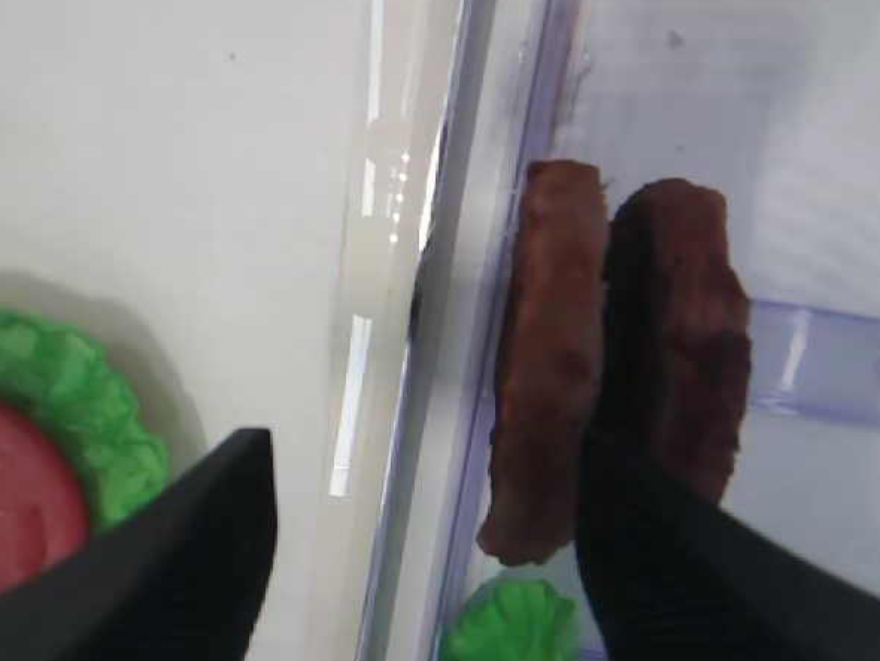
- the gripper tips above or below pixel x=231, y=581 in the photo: Above
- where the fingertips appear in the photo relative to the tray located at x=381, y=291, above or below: Below
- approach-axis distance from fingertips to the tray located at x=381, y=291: 4.0 inches
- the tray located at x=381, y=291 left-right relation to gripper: Left
